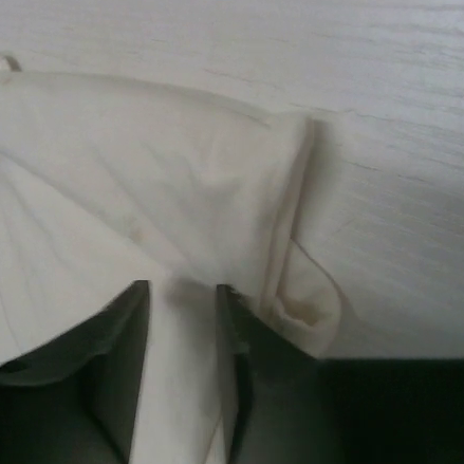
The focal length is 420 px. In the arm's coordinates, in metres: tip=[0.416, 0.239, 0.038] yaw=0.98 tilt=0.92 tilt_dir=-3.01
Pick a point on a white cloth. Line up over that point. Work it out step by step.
White cloth: at (82, 184)
Spot straight below the gripper: (205, 285)
Error right in the image: about -0.067 m
Error up in the image: about 0.034 m
Image right, in the arm's axes = (cos(yaw), sin(yaw)) = (cos(0.98), sin(0.98)) = (0.557, 0.830)
Image up, in the arm's axes = (-sin(yaw), cos(yaw)) = (-0.830, 0.557)
Move = error right * image right + error up * image up = -0.067 * (0.557, 0.830) + 0.034 * (-0.830, 0.557) = (-0.066, -0.037) m
New position = tip + move = (0.416, 0.239) + (-0.066, -0.037) = (0.350, 0.202) m
Length of the move = sqrt((-0.066)^2 + (-0.037)^2) = 0.076 m
Already lined up (within 0.02 m)? 0.076 >= 0.02, so no
